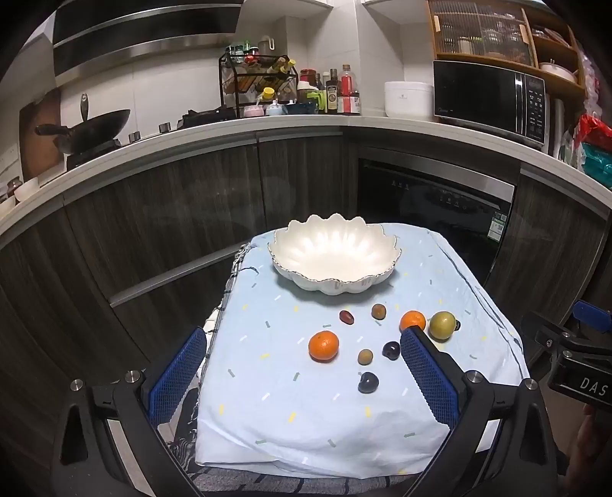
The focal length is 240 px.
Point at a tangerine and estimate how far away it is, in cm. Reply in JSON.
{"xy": [323, 346], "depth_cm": 31.7}
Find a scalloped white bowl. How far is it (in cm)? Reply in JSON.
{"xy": [334, 281], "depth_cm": 38.7}
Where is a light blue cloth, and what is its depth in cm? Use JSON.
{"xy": [306, 413], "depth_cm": 25.9}
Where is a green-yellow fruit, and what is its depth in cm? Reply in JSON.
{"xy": [441, 325], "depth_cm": 32.0}
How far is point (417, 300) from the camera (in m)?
0.422
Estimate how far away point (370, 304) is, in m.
0.429
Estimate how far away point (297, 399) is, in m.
0.278
